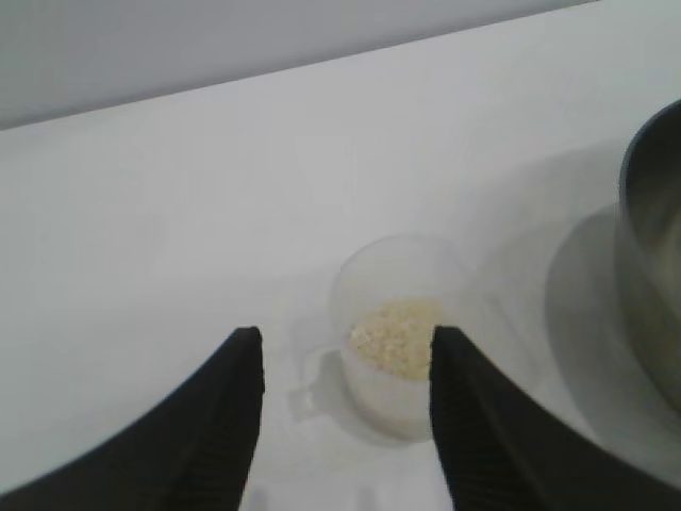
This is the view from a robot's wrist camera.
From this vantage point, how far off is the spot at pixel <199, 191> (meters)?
It's about 0.360 m away.
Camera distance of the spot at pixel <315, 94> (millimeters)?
430 mm from the camera.
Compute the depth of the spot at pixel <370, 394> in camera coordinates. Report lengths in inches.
The depth is 9.1 in.
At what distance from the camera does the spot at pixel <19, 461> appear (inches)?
That's 10.0 in.
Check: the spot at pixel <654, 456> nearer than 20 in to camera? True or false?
True
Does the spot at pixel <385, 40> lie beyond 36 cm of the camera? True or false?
True
